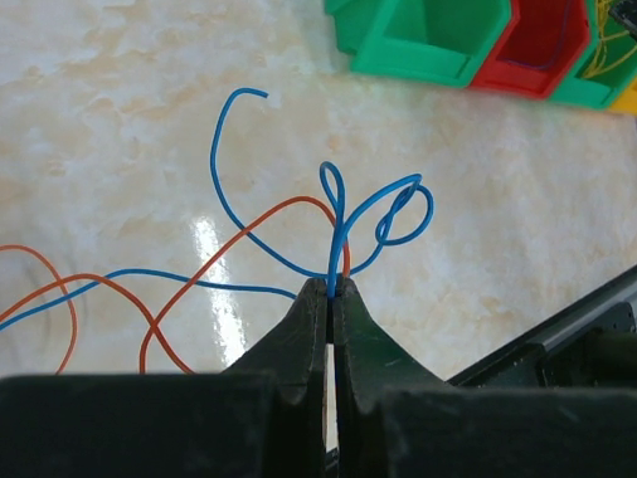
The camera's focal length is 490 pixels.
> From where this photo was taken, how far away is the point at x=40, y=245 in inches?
around 10.0 inches
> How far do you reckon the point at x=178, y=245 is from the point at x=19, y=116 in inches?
around 4.2 inches
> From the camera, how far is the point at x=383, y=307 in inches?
around 14.8 inches
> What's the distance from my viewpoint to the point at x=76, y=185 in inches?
around 10.4 inches
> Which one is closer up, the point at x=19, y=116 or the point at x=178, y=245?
the point at x=19, y=116
